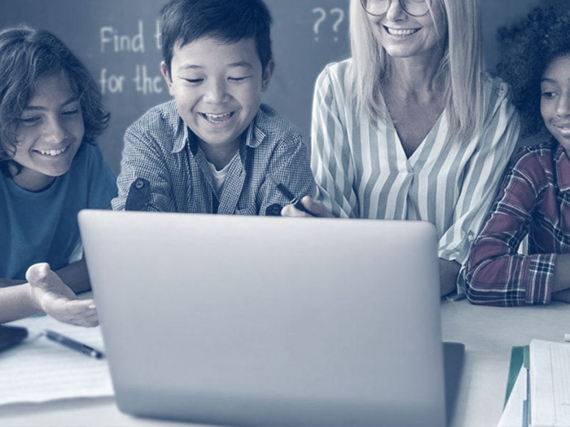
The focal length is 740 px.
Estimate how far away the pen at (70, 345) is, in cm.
105.9
